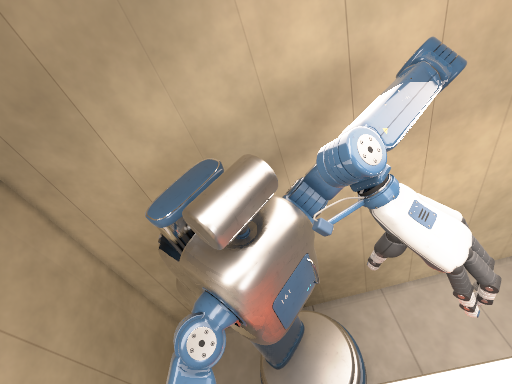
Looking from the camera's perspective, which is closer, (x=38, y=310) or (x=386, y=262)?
(x=38, y=310)

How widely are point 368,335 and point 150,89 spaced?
1.860m

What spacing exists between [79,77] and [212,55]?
0.415 metres

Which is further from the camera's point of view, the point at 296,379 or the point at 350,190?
the point at 296,379

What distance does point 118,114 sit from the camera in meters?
0.918

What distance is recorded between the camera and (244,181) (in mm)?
559

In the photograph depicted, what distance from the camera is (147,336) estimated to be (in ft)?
5.190

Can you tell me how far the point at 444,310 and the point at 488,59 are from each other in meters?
1.492

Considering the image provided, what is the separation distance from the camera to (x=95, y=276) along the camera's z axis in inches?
52.78

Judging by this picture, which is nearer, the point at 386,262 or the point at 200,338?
the point at 200,338

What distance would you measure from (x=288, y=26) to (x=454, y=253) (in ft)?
2.415

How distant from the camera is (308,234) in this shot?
749 millimetres

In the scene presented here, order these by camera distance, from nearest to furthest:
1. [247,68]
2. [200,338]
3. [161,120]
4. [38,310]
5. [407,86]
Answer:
[407,86] < [200,338] < [247,68] < [161,120] < [38,310]

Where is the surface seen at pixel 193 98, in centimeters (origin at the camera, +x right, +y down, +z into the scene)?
(-21.1, -31.5, 91.0)

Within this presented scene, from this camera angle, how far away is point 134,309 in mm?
1543

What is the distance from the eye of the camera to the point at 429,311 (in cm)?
173.2

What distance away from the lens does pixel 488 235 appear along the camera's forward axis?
5.342 feet

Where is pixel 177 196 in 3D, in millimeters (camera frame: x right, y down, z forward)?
(-209, 12, 720)

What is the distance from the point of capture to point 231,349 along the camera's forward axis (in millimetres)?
1932

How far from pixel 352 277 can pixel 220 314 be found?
138.5cm

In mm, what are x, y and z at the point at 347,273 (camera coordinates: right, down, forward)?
(591, 526, 1743)

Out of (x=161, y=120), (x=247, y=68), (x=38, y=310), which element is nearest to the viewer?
(x=247, y=68)

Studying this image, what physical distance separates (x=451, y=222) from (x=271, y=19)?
2.328ft
